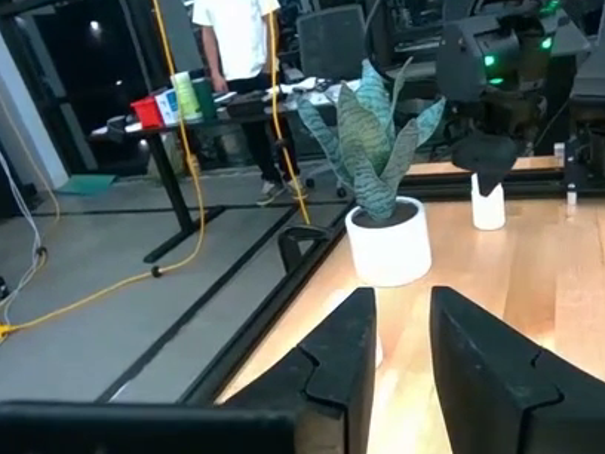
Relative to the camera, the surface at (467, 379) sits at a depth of 76 mm.
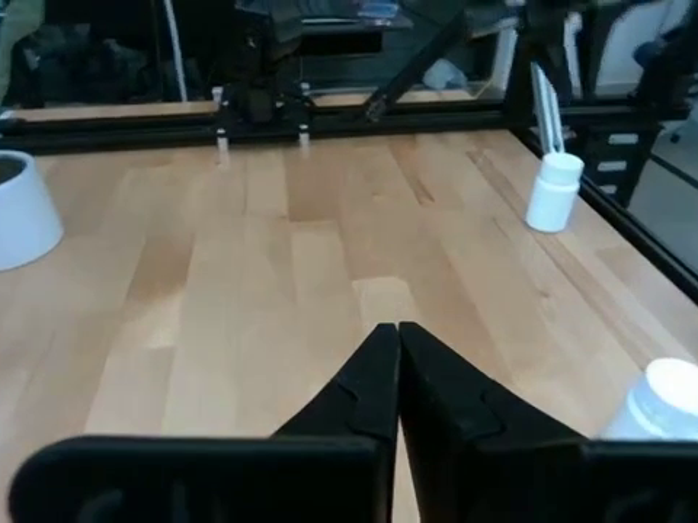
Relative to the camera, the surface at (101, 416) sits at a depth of 296 mm.
